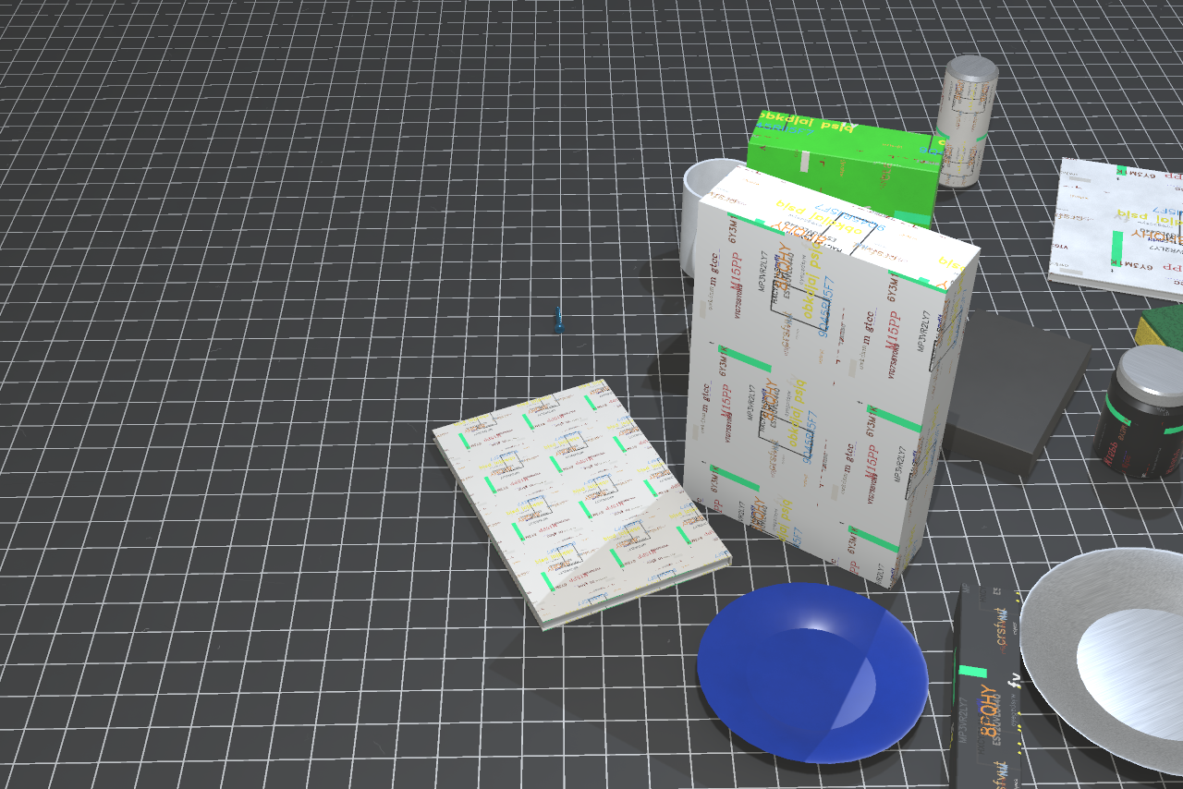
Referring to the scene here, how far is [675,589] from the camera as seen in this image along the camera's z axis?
1.217 metres

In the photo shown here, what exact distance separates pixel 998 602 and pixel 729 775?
24.5 centimetres

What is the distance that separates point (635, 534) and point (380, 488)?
0.732ft

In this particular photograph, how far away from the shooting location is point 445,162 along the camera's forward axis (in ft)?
5.541

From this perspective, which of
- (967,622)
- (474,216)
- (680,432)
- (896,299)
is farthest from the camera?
(474,216)

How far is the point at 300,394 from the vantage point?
1394 millimetres

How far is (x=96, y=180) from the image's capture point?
1.661 m

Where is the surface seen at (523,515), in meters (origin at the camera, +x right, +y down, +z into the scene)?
(-0.055, 0.099, 1.263)

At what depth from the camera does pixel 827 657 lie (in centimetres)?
116.0

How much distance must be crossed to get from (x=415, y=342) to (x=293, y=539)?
26.6 cm

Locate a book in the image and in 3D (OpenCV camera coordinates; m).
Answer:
(579, 503), at (-0.010, 0.090, 1.273)

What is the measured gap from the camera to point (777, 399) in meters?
1.169

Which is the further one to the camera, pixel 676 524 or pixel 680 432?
pixel 680 432

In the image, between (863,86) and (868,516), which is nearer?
(868,516)

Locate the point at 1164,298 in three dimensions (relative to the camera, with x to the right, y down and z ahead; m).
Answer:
(0.556, -0.093, 1.502)

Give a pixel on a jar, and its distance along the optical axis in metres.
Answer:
[1143, 413], 1.265 metres

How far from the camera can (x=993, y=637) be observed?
113.0 cm

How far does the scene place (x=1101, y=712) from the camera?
3.671 feet

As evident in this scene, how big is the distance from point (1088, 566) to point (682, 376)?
0.397 meters
